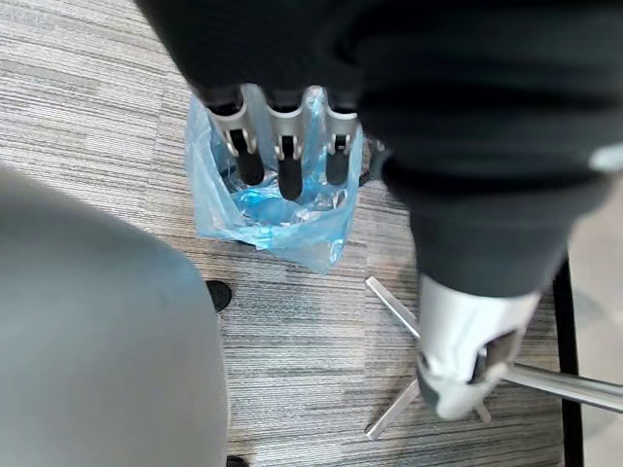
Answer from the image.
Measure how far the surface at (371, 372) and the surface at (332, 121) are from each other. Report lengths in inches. 23.6
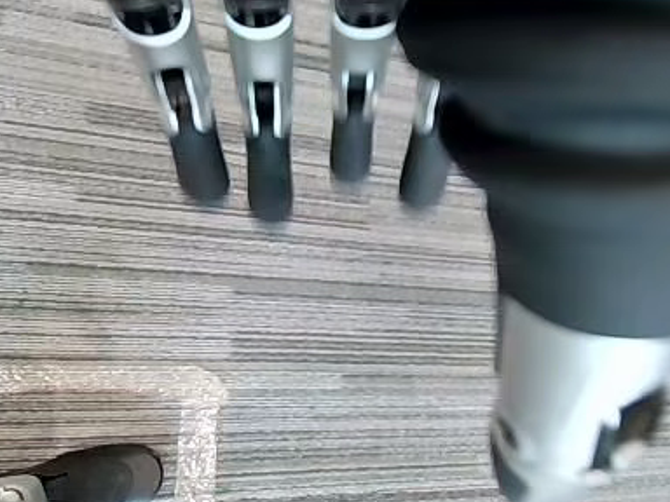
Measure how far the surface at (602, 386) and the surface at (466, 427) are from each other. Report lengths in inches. 23.7
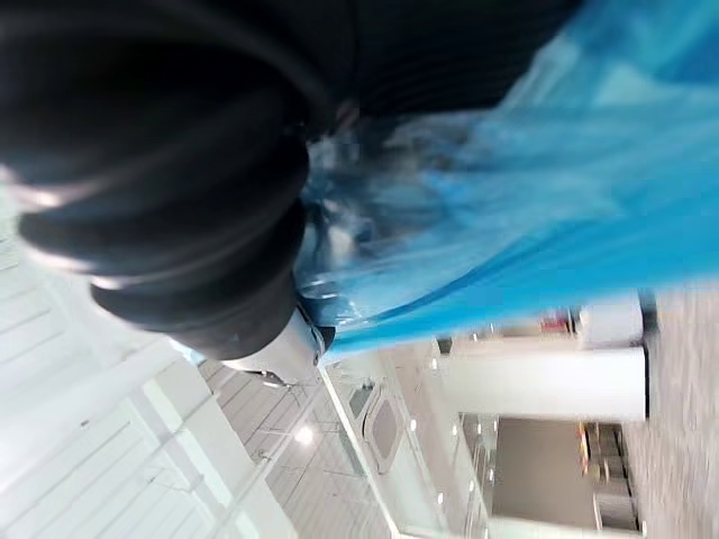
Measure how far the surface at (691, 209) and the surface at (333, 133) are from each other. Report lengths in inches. 6.8
